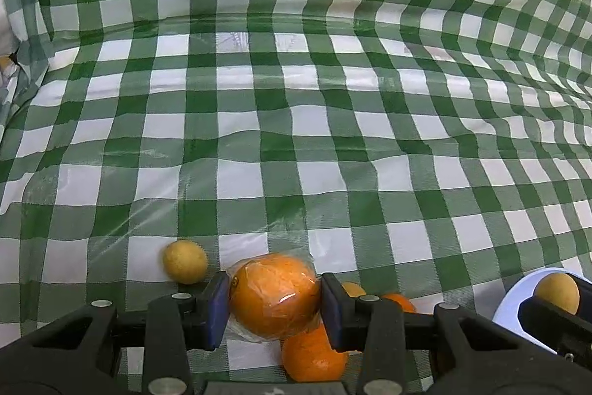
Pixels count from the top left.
Given the small yellow fruit at (185, 261), is the green-and-white checked cloth at (287, 110) left or right of it in the image?

right

The small yellow fruit at (185, 261) narrower than 10 mm? Answer yes or no.

no

Destination is the green-and-white checked cloth at (287, 110). Moving the small yellow fruit at (185, 261) there: closer to the camera or farther from the camera?

farther

The small yellow fruit at (185, 261) stays where it is. Does the green-and-white checked cloth at (287, 110) need to move up or down in the image to get there?

down

